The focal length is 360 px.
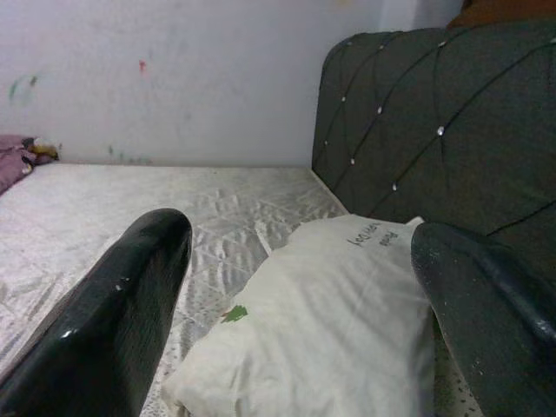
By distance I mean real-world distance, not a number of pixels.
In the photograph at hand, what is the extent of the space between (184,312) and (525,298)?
2.328ft

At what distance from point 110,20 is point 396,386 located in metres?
1.442

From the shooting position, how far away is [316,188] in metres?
1.368

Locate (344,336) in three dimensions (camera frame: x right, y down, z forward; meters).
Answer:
(0.082, 0.168, 0.462)

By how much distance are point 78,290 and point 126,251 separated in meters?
0.013

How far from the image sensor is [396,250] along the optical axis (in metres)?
0.663

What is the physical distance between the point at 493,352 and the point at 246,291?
0.543m

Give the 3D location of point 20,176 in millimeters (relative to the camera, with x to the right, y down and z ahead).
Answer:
(-912, -110, 1228)

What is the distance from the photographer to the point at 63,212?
103.4cm

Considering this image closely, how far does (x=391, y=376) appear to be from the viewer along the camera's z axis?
418 mm

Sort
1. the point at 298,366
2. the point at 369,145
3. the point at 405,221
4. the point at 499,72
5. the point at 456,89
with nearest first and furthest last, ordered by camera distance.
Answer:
the point at 298,366
the point at 499,72
the point at 456,89
the point at 405,221
the point at 369,145

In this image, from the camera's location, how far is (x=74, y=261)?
0.819m

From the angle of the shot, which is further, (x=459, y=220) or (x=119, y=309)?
(x=459, y=220)

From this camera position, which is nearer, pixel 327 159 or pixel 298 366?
pixel 298 366

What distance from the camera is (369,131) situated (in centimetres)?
104.0

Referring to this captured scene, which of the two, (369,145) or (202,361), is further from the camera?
(369,145)

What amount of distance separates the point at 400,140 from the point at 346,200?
14.35 inches

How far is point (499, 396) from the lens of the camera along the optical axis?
0.230 ft

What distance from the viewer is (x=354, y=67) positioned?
1153mm

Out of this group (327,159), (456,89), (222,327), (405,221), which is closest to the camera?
(222,327)

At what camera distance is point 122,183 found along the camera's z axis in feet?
4.174

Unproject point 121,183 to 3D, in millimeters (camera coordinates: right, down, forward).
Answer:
(-578, -88, 1272)

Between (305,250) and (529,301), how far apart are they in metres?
0.588
